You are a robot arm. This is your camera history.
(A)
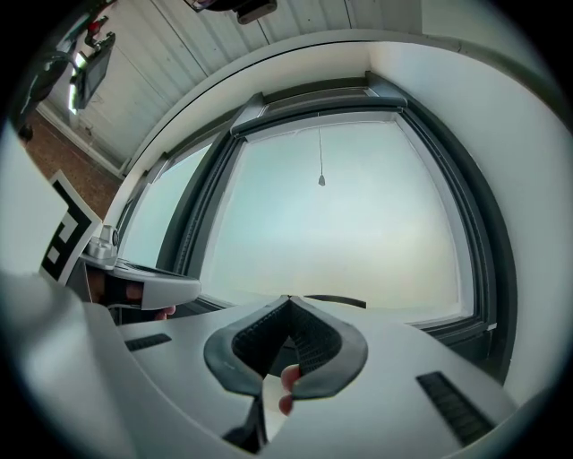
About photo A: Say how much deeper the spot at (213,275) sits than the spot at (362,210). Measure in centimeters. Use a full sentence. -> From the viewpoint, the spot at (213,275) is farther than the spot at (362,210) by approximately 6.0 cm.
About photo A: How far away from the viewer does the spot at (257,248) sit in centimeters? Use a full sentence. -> In camera coordinates, the spot at (257,248) has a depth of 38.0 cm.
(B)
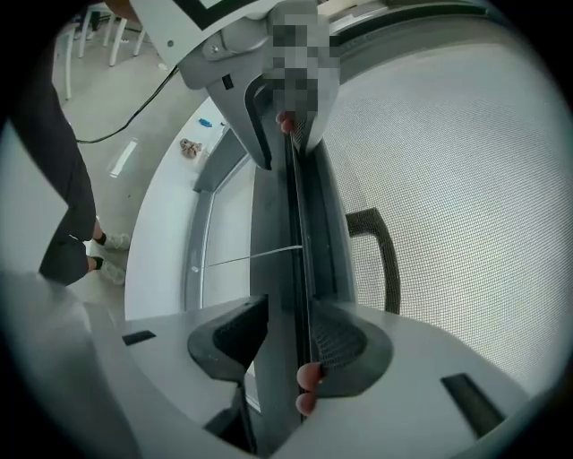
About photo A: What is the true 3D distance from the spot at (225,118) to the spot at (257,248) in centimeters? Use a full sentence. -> The segment joining the spot at (225,118) and the spot at (257,248) has a length of 143.2 cm.
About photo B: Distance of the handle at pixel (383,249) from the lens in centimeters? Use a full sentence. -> The z-distance from the camera to the handle at pixel (383,249) is 11.9 cm.
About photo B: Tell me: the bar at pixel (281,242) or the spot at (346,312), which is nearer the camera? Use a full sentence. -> Of the spot at (346,312) and the bar at pixel (281,242), the one nearer the lens is the spot at (346,312).
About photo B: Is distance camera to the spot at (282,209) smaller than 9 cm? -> no
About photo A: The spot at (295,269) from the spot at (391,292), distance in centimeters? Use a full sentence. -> The 3D distance between the spot at (295,269) and the spot at (391,292) comes to 22.4 cm.
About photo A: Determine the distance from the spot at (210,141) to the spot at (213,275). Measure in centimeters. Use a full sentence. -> A string stretched from the spot at (210,141) to the spot at (213,275) would measure 116.5 cm.
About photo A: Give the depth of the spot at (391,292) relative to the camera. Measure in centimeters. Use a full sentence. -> The z-distance from the camera to the spot at (391,292) is 23.5 cm.
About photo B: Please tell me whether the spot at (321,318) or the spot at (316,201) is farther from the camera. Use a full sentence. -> Out of the spot at (321,318) and the spot at (316,201), the one further from the camera is the spot at (316,201).
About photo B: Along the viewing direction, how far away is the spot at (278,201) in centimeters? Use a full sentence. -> The camera sees the spot at (278,201) at a depth of 14.2 cm.
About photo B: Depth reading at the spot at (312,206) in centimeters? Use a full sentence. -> The picture puts the spot at (312,206) at a depth of 13.0 cm.
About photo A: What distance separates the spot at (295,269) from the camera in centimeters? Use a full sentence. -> The camera's distance to the spot at (295,269) comes out to 32.1 cm.
